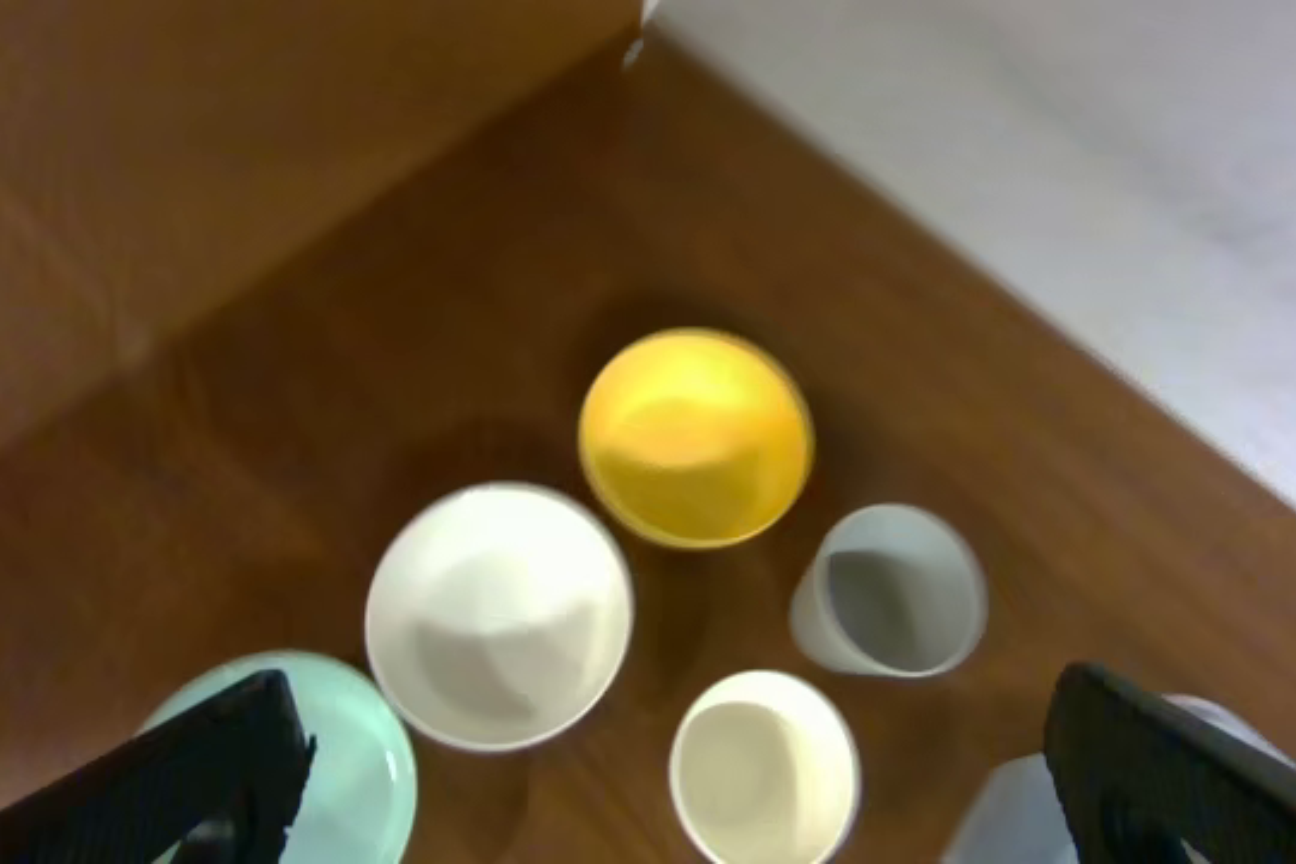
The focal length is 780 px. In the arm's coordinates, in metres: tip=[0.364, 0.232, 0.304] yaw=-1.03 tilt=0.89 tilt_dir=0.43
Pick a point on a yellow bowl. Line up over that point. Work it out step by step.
Yellow bowl: pixel (694, 416)
Spot straight below the gripper: (590, 765)
Error right in the image ~ 0.048 m
Error up in the image ~ 0.187 m
Image right, in the arm's axes = (cos(yaw), sin(yaw)) = (cos(-1.03), sin(-1.03)) = (0.515, -0.857)
Image up, in the arm's axes = (-sin(yaw), cos(yaw)) = (0.857, 0.515)
Move = error right * image right + error up * image up = 0.048 * (0.515, -0.857) + 0.187 * (0.857, 0.515) = (0.185, 0.055) m
Target = tip + move = (0.364, 0.232) + (0.185, 0.055) = (0.549, 0.287) m
Distance to move = sqrt(0.185**2 + 0.055**2) = 0.193 m
Lined up before moving (within 0.02 m)? 0.193 >= 0.02, so no
